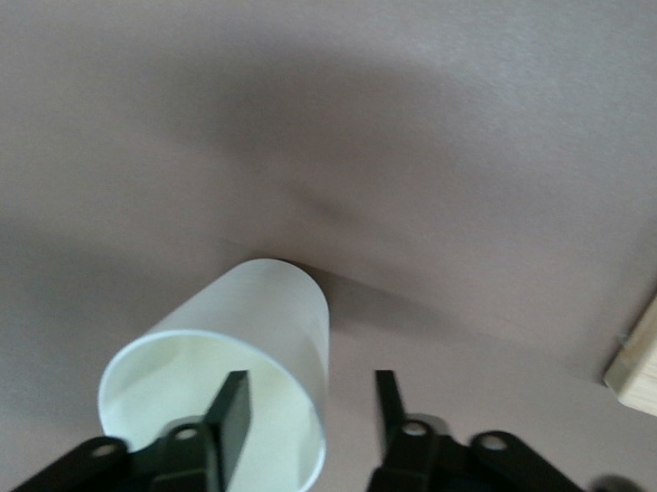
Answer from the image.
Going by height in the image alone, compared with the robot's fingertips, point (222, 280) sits higher.
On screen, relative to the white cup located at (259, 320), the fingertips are lower.
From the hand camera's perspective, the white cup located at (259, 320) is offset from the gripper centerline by 3.2cm up.
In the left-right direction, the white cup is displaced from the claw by 1.6cm left.
